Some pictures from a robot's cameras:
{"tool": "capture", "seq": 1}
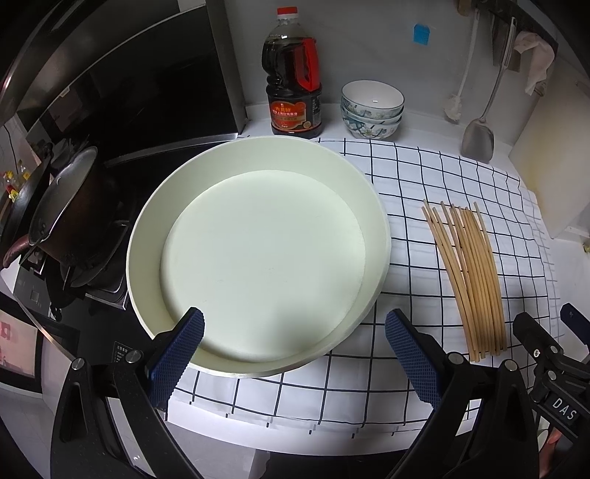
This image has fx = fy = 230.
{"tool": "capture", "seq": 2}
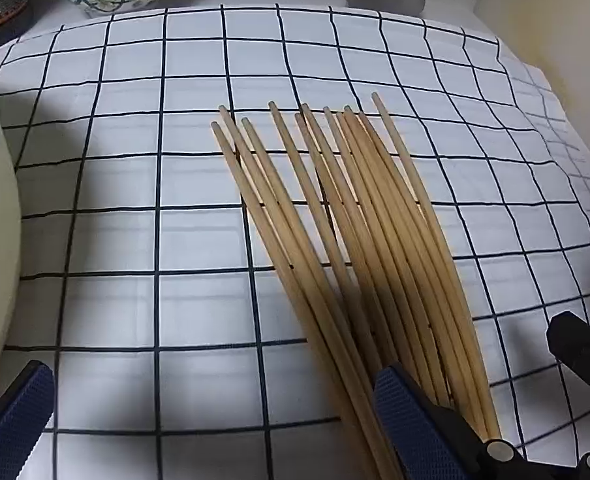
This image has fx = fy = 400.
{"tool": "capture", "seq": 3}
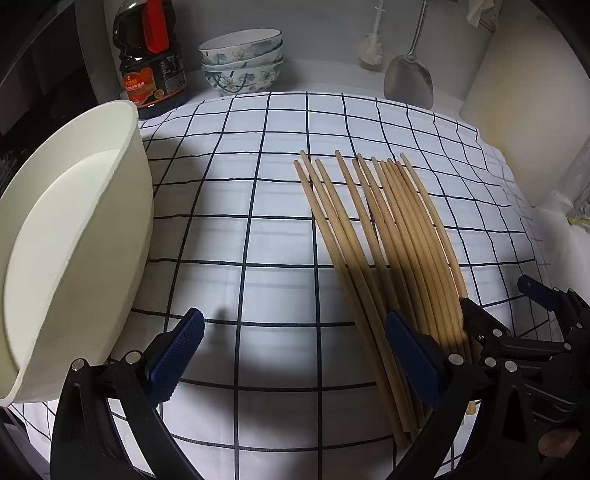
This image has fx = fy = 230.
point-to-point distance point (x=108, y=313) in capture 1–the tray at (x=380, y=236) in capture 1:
39.8 centimeters
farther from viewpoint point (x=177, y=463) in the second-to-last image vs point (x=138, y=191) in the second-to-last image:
Point (x=138, y=191) in the second-to-last image
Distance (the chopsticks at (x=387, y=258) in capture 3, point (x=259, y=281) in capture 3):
9.0 centimeters
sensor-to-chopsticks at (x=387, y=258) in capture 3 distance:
15.2 centimeters
